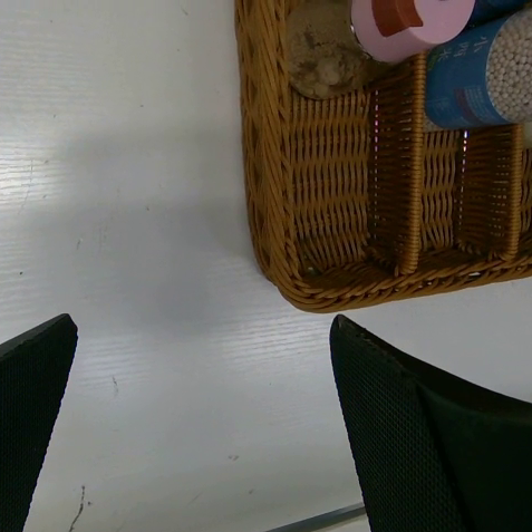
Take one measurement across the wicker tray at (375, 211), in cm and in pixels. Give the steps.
Real size ≈ 19.4 cm
Opposite edges: (245, 158), (521, 142)
Apparent size = sqrt((521 - 245)^2 + (158 - 142)^2) = 276 px
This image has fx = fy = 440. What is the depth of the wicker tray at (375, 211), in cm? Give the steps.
Distance = focal length * real size / apparent size = 440 * 19.4 / 276 = 30.9 cm
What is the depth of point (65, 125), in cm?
26.9
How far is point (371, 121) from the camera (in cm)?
31.8
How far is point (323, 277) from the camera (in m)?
0.315
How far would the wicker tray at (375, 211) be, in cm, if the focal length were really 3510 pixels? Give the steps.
Distance = focal length * real size / apparent size = 3510 * 19.4 / 276 = 246.7 cm
